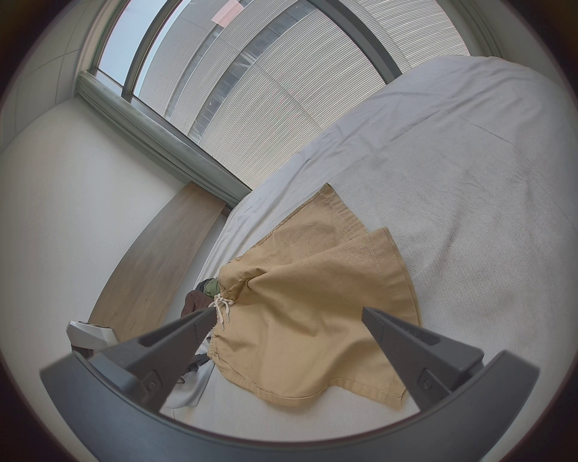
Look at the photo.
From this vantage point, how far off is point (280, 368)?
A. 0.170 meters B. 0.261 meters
A
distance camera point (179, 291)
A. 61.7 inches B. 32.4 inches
B
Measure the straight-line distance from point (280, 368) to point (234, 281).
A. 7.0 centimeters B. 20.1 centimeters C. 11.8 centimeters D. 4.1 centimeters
B
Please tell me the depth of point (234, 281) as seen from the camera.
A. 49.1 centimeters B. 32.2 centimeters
B
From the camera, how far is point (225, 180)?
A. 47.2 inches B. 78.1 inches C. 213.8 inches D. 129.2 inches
A
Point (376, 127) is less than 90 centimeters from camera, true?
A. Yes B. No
A
